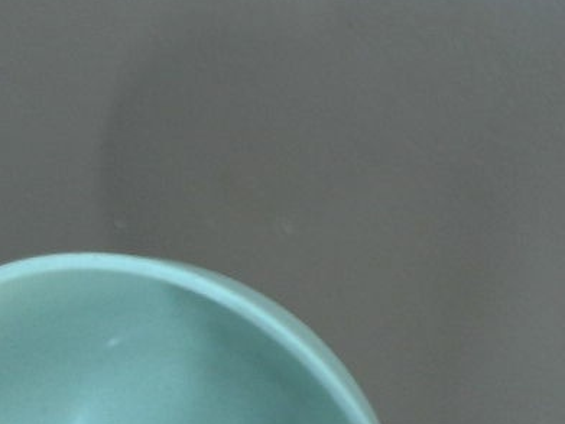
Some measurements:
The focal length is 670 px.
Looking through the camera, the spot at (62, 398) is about 8.2 inches away.
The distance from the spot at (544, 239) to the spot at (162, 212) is 6.9 inches.
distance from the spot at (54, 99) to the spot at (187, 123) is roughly 2.7 inches
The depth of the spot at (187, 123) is 12.4 inches.
